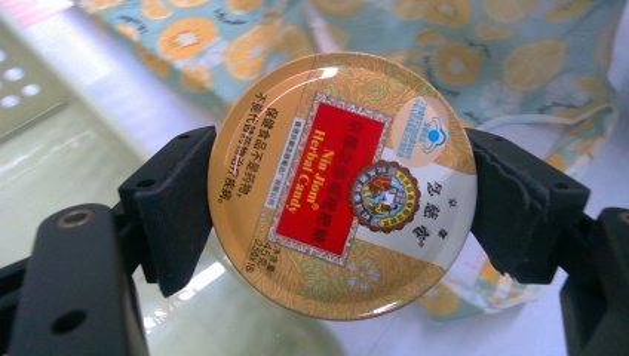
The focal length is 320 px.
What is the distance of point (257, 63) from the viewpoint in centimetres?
21.7

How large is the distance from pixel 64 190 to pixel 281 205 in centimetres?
22.7

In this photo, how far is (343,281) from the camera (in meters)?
0.075

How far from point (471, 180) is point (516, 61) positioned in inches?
11.32

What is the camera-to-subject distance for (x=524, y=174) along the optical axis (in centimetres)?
6.9

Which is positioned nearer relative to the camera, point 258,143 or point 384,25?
point 258,143

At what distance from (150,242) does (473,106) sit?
0.295 metres

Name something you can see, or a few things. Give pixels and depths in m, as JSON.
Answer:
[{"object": "tin", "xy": [327, 149], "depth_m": 0.077}]

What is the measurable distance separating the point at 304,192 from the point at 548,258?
0.177 ft

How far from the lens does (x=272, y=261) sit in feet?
0.249

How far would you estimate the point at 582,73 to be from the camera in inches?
10.85

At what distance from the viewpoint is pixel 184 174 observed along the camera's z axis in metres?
0.074

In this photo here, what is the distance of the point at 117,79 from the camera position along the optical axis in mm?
269

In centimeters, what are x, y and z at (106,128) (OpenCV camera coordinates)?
(-16.4, -3.9, 25.1)

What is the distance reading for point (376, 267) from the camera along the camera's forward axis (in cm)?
7.5

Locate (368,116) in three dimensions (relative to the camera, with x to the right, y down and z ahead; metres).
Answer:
(0.013, -0.015, 0.077)

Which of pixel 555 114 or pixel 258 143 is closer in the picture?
pixel 258 143

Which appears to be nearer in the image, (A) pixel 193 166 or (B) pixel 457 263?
(A) pixel 193 166
